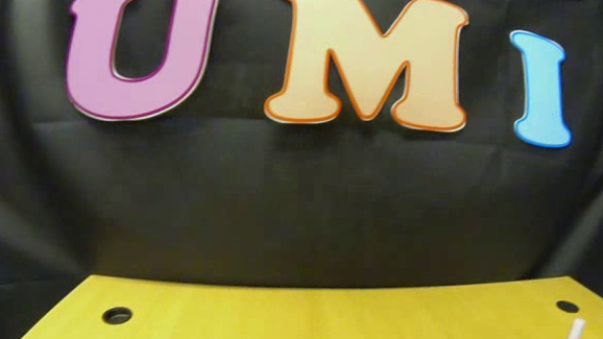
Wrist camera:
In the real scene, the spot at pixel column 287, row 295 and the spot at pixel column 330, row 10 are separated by 0.56 m, point to point.
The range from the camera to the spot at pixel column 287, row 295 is 0.55 m.
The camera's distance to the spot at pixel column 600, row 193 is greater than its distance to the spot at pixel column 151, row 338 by 0.20 m.
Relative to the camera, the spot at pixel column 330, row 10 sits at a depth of 0.50 m.
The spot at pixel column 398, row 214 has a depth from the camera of 0.56 m.
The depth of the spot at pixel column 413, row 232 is 0.57 m.
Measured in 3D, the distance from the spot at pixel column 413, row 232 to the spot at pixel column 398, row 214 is 0.05 m.
